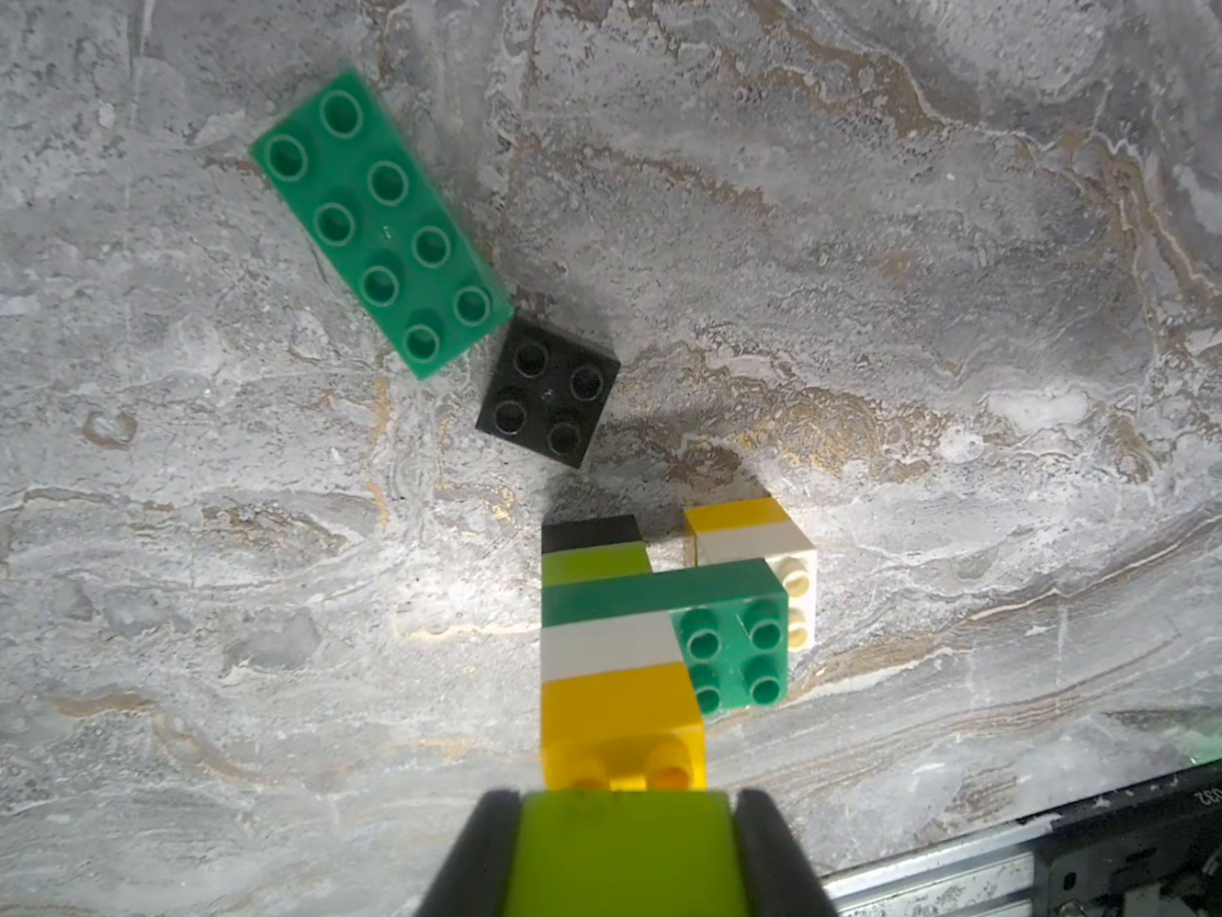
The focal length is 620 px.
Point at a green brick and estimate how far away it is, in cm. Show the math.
Pixel: (340, 166)
Endpoints: (332, 264), (435, 189)
Apparent span = sqrt((435 - 332)**2 + (264 - 189)**2) = 127 px
Actual span ~ 3.2 cm
Distance from the camera = focal length * actual span / apparent span = 620 * 3.2 / 127 = 15.6 cm
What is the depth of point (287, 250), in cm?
17.0
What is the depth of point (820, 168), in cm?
17.9
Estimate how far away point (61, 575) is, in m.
0.190
